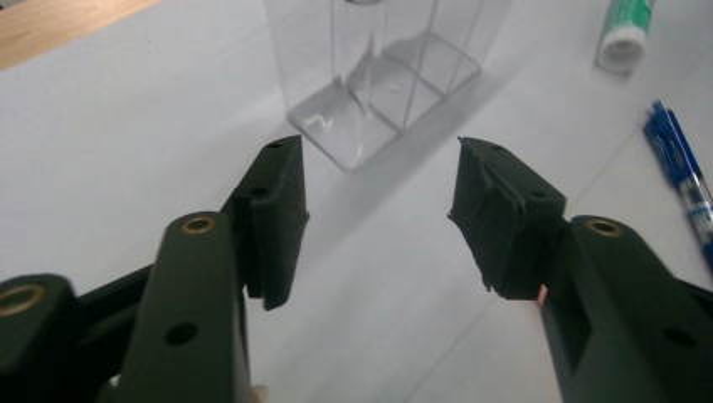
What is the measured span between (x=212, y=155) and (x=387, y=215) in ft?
0.34

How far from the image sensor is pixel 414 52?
159mm

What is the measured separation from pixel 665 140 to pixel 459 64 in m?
0.13

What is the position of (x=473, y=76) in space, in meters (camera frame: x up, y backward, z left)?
(0.083, -0.242, -0.077)

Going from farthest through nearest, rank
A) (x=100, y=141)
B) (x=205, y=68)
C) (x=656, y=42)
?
1. (x=656, y=42)
2. (x=205, y=68)
3. (x=100, y=141)

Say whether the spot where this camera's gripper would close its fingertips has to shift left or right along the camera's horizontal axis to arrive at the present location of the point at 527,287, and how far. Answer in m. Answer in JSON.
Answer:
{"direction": "right", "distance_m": 0.037}

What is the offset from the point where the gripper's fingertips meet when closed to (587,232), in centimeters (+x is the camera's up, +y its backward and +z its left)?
(-1.1, 3.2, -4.3)

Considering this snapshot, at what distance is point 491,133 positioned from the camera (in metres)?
0.22

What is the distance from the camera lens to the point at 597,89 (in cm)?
24.1

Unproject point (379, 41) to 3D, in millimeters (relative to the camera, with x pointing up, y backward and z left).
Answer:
(59, -133, -8)

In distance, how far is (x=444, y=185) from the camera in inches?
7.94

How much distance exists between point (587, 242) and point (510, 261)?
0.02 metres

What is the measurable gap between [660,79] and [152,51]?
1.130ft

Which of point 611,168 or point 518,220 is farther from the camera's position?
point 611,168

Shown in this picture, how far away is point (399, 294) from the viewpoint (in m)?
0.17

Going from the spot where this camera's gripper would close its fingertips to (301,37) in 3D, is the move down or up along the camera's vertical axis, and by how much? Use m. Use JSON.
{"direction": "up", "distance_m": 0.067}

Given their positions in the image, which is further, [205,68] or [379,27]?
[205,68]

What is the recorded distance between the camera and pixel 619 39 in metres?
0.23

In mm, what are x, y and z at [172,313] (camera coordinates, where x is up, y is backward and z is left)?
(-17, -56, 28)

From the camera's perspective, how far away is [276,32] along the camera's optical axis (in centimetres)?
16.5

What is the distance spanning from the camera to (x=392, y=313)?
169mm

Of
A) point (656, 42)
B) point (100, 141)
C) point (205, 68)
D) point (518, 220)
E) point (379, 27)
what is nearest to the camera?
point (518, 220)

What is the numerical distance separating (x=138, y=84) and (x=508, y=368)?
0.853ft

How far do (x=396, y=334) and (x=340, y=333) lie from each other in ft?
0.08

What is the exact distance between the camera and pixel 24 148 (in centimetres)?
20.2

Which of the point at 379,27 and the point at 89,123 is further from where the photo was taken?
the point at 89,123

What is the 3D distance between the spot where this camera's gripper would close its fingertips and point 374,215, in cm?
8.5
